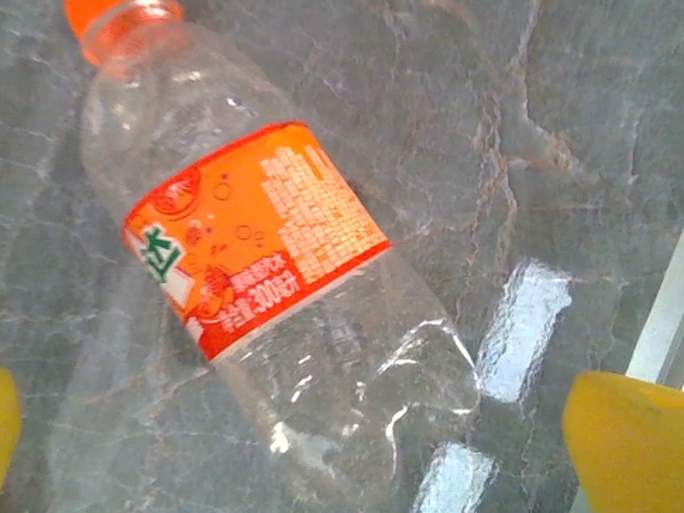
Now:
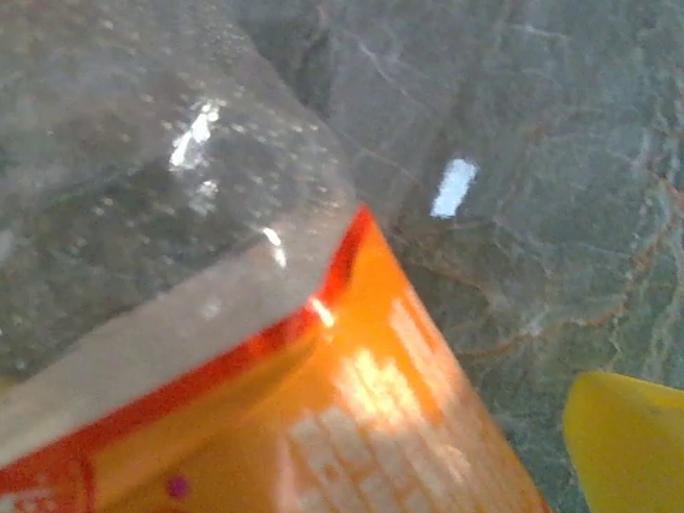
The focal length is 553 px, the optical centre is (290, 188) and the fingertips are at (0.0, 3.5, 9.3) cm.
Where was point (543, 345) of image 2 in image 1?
[431, 241]
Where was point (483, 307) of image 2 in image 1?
[393, 216]
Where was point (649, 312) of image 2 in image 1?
[493, 224]
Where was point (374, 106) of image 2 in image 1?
[331, 108]
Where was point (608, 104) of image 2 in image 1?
[455, 108]
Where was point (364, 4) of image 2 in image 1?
[325, 62]
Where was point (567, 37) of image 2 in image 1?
[429, 75]
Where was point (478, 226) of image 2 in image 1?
[388, 171]
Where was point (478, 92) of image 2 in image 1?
[384, 102]
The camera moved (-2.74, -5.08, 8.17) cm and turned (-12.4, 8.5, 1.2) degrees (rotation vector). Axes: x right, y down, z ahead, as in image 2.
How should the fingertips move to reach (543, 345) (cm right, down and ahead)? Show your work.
In image 1: (431, 241)
Lens distortion: small
Corrected for the turn = (431, 241) rotated by (12.4, -8.5, -1.2) degrees = (346, 119)
Parallax in y = 119 - 345 = -226 px
Pixels from centre = 119 - 188 = -69 px
Depth = (focal length · move down - pixels from centre · move ahead) / parallax = (553 · (-5.08) - (-69) · 8.17) / (-226) = (-2809.24 - (-563.73)) / (-226) = -2245.51 / (-226) = 9.9 cm
Right of the camera = (x - centre x) · depth / focal length = (543 - 290) · 9.9 / 553 = 4.5 cm
Down from the camera = (y - centre y) · depth / focal length = (345 - 188) · 9.9 / 553 = 2.8 cm
From the fingertips = (right, down, depth) - fingertips = (4.5, 2.8, 9.9) - (0.0, 3.5, 9.3) = (4.5, -0.7, 0.6) cm
Between the fingers? maybe
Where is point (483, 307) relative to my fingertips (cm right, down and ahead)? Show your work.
In image 1: (393, 216)
Lens distortion: small
Corrected for the turn = (393, 216) rotated by (12.4, -8.5, -1.2) degrees = (310, 94)
Parallax in y = 94 - 307 = -213 px
Pixels from centre = 94 - 188 = -94 px
Depth = (focal length · move down - pixels from centre · move ahead) / parallax = (553 · (-5.08) - (-94) · 8.17) / (-213) = (-2809.24 - (-767.98)) / (-213) = -2041.26 / (-213) = 9.6 cm
Right of the camera = (x - centre x) · depth / focal length = (483 - 290) · 9.6 / 553 = 3.4 cm
Down from the camera = (y - centre y) · depth / focal length = (307 - 188) · 9.6 / 553 = 2.1 cm
From the fingertips = (right, down, depth) - fingertips = (3.4, 2.1, 9.6) - (0.0, 3.5, 9.3) = (3.4, -1.4, 0.3) cm
Between the fingers? maybe
